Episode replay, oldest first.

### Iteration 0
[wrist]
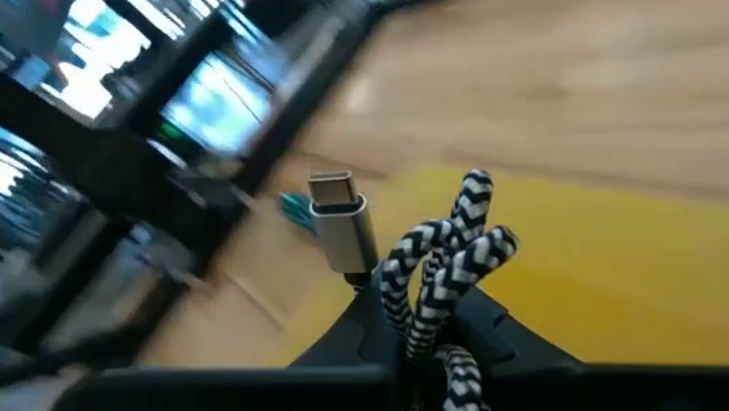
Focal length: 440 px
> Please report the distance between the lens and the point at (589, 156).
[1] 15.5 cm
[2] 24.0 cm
2
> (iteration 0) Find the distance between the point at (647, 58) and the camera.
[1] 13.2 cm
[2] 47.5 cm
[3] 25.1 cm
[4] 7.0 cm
3
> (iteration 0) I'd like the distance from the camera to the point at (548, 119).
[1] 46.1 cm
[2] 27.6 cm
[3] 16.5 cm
2

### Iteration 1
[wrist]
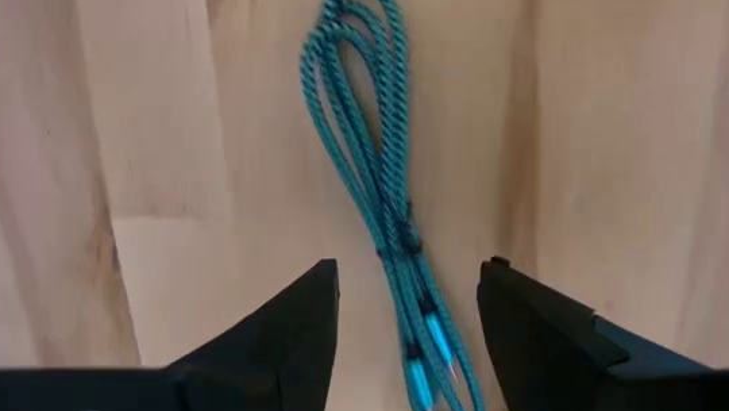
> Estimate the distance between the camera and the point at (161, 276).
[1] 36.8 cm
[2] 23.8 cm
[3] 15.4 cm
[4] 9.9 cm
3
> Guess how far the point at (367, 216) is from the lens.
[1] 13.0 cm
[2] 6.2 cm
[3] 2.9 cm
1

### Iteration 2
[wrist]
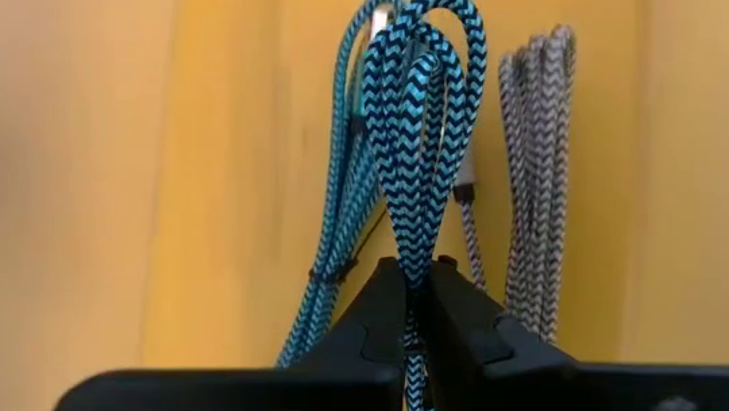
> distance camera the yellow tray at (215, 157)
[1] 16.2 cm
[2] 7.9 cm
1
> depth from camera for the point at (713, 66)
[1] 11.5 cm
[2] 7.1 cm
1
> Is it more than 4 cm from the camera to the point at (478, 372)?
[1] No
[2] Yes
2
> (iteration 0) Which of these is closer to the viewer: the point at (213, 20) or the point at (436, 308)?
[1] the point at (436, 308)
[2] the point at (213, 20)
1
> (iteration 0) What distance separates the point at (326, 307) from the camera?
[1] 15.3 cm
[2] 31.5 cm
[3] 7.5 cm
2
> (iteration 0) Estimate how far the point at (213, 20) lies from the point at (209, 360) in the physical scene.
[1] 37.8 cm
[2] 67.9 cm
2
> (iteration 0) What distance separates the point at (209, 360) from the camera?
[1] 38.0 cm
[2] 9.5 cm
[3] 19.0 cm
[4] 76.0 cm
1
